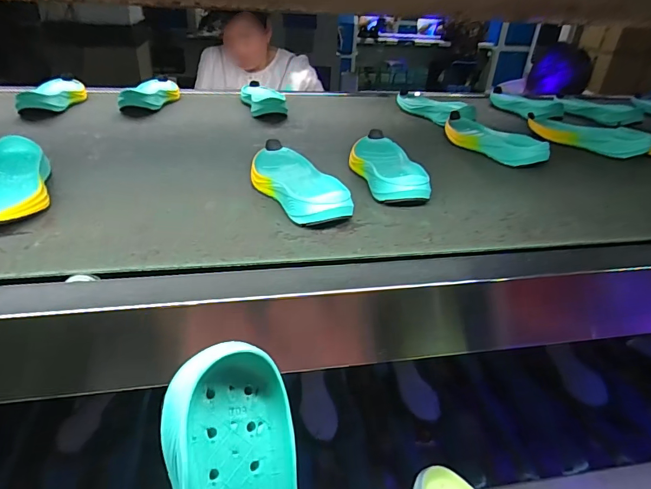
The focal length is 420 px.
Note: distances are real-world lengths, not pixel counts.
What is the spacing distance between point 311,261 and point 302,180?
0.159 metres

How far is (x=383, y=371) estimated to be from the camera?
86.9 cm

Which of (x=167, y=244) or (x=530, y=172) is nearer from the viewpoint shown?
(x=167, y=244)

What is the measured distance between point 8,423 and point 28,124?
0.522m

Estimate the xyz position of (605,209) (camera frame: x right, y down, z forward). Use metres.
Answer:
(0.389, -0.048, 0.582)

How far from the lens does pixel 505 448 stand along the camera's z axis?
2.562 feet

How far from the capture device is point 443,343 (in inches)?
31.71

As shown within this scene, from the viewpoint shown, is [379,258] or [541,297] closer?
[379,258]

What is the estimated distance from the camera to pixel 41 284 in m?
0.347

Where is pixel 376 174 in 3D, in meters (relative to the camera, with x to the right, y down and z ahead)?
(0.066, -0.090, 0.545)

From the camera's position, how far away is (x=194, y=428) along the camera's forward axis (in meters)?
0.235

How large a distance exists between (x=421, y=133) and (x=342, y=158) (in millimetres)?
259

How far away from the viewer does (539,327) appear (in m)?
1.099

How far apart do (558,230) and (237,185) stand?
397 millimetres

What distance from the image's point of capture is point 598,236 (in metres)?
0.493

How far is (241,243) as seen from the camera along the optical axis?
43.5 cm

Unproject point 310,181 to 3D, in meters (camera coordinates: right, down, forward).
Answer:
(-0.020, -0.080, 0.536)

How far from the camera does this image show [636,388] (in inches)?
33.03

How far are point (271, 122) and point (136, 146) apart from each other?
26.9 centimetres

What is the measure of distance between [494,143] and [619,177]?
22.0 cm

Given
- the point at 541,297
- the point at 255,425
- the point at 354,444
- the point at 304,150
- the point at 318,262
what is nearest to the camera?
the point at 255,425

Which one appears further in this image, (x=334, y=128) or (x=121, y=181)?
(x=334, y=128)

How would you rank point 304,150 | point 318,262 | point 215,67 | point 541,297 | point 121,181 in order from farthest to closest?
1. point 215,67
2. point 541,297
3. point 304,150
4. point 121,181
5. point 318,262
